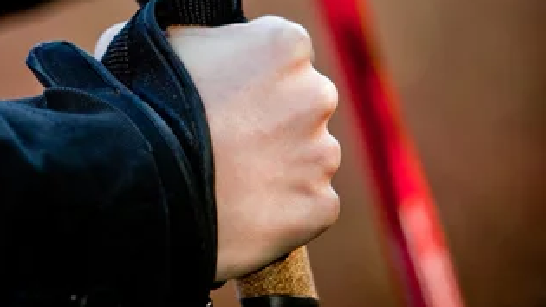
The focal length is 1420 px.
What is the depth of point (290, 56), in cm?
51.9
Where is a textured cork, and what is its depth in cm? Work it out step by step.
Position in the image: (281, 280)
Edge pixels: (238, 288), (311, 273)
Size in the image = √((311 - 238)² + (288 - 273)²) = 75 px
Physical size ≈ 2.8 cm
Distance = focal length × physical size / size in the image = 1420 × 2.8 / 75 = 53.0 cm
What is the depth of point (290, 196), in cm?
51.3
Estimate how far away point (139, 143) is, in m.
0.496
